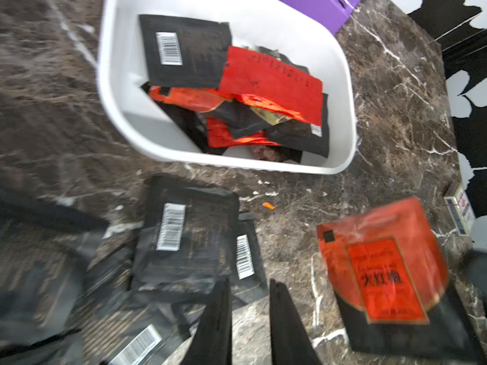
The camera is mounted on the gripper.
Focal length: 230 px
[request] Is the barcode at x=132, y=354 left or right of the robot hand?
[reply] left
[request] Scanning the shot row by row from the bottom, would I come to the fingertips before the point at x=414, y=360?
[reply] no
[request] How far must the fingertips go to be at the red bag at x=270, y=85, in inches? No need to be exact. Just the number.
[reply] 7
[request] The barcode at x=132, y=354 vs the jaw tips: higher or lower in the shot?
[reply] lower
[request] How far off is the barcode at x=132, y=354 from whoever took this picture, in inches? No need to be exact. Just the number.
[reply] 7
